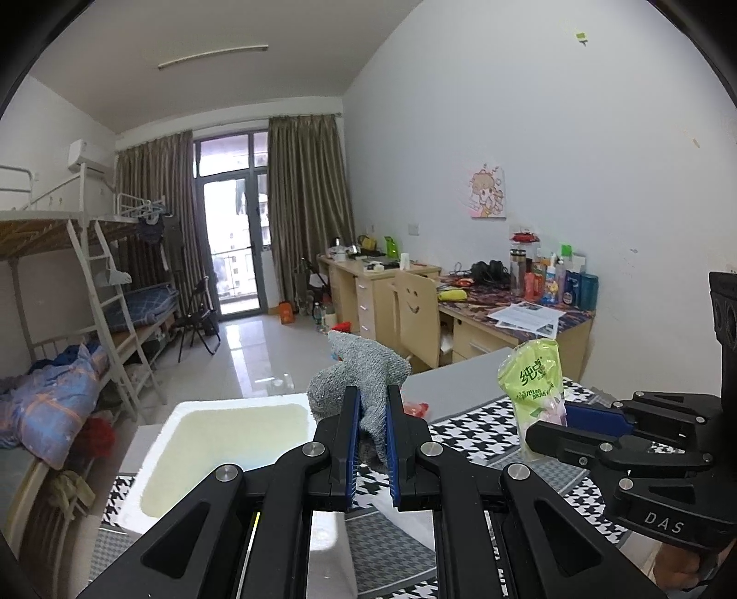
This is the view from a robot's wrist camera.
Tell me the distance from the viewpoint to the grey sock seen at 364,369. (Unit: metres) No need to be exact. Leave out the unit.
0.13
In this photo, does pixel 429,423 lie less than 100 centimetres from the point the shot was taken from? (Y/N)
Y.
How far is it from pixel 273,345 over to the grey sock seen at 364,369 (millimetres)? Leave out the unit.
2788
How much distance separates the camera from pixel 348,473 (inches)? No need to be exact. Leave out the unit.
3
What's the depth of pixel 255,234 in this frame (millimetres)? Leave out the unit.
3492
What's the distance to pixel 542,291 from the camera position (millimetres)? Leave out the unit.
1111
